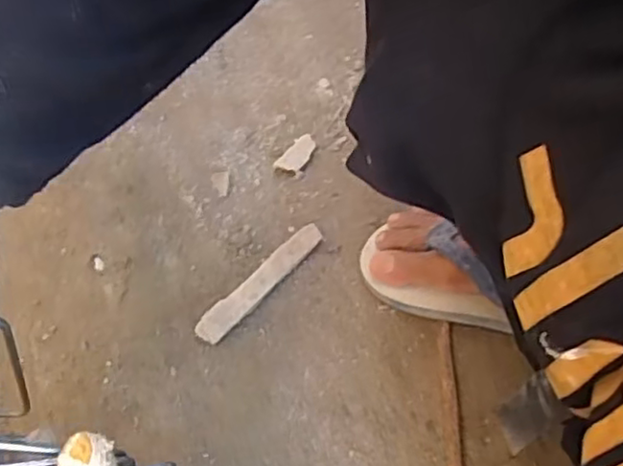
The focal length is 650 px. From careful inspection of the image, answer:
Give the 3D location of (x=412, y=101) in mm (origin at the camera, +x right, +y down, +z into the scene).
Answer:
(43, -56, 290)

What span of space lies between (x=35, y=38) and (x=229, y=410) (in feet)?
1.113

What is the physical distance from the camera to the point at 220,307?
52.7 centimetres

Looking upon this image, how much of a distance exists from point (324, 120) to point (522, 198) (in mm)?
409

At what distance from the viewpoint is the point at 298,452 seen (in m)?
0.493

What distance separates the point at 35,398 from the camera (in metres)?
0.489

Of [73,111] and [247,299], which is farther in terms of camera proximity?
[247,299]

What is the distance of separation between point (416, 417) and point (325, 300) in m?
0.121

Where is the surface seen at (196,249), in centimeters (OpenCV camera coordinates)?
(-10.2, 1.5, 57.3)

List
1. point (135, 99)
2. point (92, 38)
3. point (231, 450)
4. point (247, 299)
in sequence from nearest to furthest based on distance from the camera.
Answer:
point (92, 38), point (135, 99), point (231, 450), point (247, 299)

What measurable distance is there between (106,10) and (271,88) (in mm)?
421

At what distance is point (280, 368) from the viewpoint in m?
0.523

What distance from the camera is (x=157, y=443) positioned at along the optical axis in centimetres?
48.2

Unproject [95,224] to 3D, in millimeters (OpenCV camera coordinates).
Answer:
(-194, -8, 575)

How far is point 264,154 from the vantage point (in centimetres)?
63.1

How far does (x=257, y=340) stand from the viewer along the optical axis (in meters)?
0.533

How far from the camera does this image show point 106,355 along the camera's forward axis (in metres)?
0.513

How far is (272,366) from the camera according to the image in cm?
52.3

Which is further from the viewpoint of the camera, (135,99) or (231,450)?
(231,450)

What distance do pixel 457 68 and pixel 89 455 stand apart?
219 millimetres

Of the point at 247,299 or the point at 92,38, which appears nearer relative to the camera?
the point at 92,38

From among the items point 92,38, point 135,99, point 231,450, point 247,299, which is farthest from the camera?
point 247,299

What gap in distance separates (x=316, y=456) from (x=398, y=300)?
14.4 centimetres
